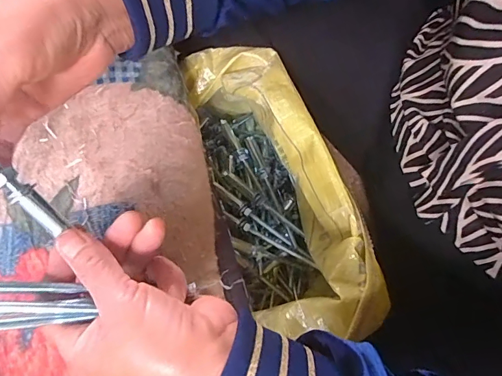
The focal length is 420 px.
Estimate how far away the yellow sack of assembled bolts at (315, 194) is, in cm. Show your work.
Edges: (254, 47), (341, 337)
True size ≈ 31.1 cm
Size in the image = √((341 − 254)² + (337 − 47)²) = 303 px
Distance from the camera = focal length × true size / size in the image = 420 × 31.1 / 303 = 43.1 cm
